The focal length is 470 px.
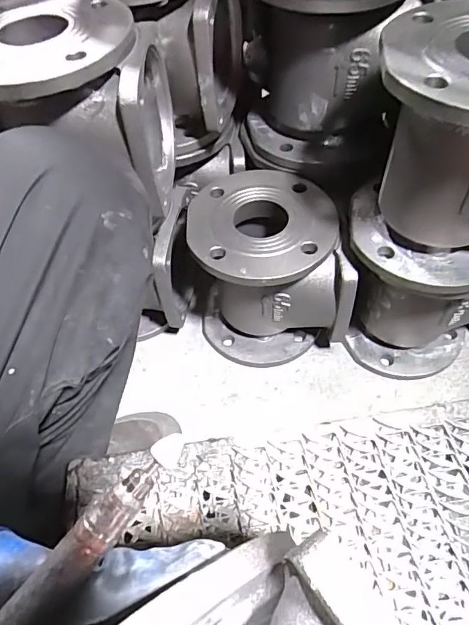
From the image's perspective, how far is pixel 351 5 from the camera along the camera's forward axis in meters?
0.429

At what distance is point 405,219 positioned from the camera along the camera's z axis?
45.4 cm

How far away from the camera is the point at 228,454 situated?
388 mm

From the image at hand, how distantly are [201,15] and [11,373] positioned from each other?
41.5 cm

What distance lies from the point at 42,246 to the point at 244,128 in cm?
48.9

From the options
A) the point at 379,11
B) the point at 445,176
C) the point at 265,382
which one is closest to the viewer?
the point at 445,176

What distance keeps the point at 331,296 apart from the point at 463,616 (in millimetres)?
327

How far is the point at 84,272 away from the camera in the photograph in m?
0.269

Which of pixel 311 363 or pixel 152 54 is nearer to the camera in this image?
pixel 152 54

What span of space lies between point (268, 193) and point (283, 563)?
442 millimetres

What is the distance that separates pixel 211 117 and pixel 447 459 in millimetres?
451

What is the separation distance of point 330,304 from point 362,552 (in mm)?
289

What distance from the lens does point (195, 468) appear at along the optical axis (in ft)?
1.256

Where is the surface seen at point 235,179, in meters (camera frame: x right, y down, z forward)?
(0.002, -0.167, 0.591)

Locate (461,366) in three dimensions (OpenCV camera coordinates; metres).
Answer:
(0.302, 0.071, 0.629)

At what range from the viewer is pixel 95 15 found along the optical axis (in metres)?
0.447

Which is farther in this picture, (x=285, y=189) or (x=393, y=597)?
(x=285, y=189)

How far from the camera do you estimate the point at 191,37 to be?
50.1cm

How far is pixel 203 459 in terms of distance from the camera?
0.386m

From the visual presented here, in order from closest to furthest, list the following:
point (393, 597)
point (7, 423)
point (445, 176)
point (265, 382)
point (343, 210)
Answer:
point (7, 423)
point (393, 597)
point (445, 176)
point (343, 210)
point (265, 382)

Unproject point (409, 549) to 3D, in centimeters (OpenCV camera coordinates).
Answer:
(12.6, 17.1, 34.1)

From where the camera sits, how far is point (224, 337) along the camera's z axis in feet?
2.212

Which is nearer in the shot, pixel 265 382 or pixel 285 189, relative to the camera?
pixel 285 189
